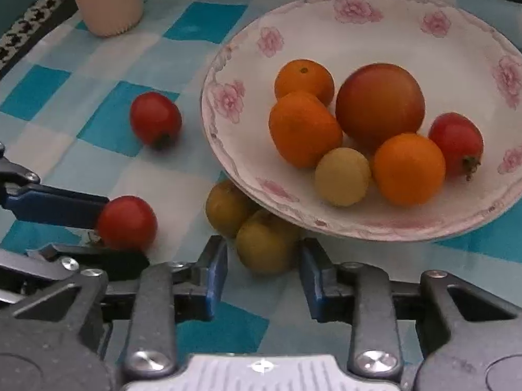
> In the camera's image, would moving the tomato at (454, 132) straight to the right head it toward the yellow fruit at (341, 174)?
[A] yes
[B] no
B
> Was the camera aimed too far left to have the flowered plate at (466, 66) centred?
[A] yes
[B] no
A
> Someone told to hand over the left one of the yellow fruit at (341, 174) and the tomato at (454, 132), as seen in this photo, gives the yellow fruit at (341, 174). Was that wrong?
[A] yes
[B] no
B
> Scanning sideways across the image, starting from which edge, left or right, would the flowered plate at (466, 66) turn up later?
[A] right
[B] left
B
